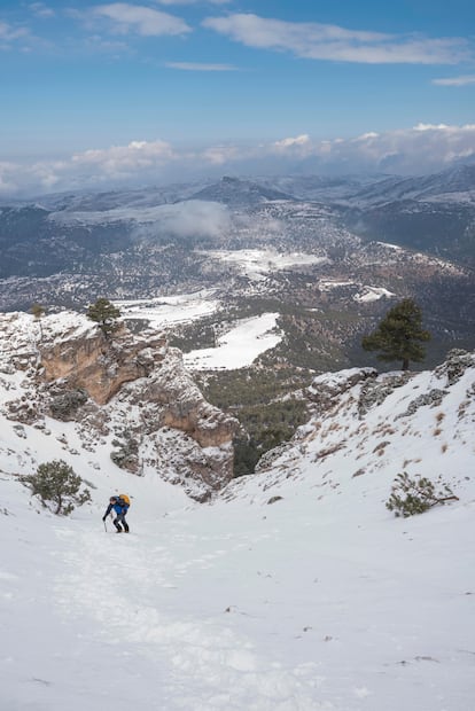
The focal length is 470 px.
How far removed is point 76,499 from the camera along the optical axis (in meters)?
20.9

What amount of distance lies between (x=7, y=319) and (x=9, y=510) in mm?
35768

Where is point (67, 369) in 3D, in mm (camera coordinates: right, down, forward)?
(-15725, 1324, 43250)

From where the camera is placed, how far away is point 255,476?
31.8m

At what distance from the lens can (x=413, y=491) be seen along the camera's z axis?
12.1m

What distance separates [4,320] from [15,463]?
71.1 ft

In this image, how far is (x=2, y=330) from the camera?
4394 centimetres

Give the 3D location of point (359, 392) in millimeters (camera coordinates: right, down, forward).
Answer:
(8523, 2601, 32688)

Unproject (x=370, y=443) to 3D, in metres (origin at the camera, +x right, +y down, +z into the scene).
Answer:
(6.20, 4.11, 21.92)

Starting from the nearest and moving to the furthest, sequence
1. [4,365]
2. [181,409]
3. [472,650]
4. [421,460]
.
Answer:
1. [472,650]
2. [421,460]
3. [4,365]
4. [181,409]

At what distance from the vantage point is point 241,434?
204 feet

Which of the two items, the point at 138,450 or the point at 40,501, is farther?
the point at 138,450

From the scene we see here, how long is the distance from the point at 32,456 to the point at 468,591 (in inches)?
1246

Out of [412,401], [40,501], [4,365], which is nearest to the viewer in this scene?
[40,501]

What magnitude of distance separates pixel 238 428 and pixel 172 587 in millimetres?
42838

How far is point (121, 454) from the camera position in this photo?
135 ft

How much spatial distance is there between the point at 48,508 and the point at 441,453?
48.4ft

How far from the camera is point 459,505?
35.3 ft

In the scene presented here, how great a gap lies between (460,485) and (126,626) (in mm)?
8766

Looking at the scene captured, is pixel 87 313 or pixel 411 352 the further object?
pixel 87 313

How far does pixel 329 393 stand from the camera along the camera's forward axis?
37531 mm

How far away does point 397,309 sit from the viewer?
35.0 metres

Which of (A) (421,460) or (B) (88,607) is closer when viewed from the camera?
(B) (88,607)
